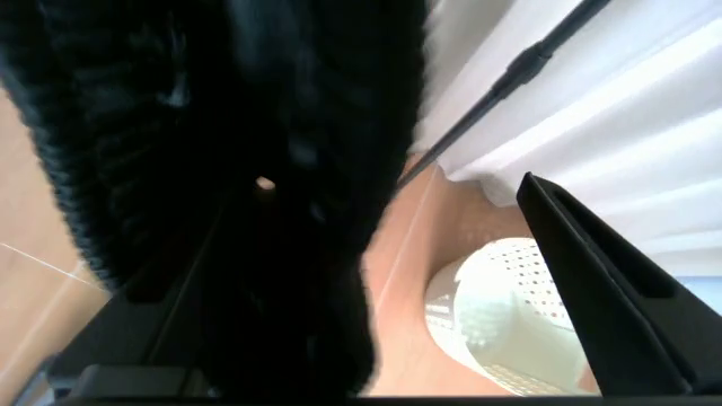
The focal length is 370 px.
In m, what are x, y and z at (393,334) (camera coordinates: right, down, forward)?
(0.105, 0.410, 1.161)

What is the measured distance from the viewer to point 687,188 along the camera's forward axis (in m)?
0.835

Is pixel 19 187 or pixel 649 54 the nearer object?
pixel 649 54

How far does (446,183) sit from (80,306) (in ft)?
3.885

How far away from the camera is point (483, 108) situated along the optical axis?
55.7cm

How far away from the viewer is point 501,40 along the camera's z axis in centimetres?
70.3

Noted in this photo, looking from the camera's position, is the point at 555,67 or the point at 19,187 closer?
the point at 555,67

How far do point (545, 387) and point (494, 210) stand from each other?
0.601 meters

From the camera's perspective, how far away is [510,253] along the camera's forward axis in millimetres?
1094

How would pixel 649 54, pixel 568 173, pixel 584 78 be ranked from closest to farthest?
pixel 649 54 < pixel 584 78 < pixel 568 173

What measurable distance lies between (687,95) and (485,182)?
0.658 m

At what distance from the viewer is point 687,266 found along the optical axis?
1.123 meters

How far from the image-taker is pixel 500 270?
1.222 metres

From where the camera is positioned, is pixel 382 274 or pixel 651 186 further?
pixel 382 274

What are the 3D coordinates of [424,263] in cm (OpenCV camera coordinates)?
(21.6, 19.8, 123.5)

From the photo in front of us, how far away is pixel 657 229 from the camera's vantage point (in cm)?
103.9

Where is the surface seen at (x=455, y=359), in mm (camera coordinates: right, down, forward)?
(304, 496, 1177)

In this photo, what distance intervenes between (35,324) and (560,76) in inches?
56.06

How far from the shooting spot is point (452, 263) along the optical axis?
1.148 m

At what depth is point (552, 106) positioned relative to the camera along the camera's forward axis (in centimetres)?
77.5

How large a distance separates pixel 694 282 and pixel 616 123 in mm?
745

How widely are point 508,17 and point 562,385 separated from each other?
86.6 cm

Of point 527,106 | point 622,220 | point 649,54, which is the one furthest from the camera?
point 622,220
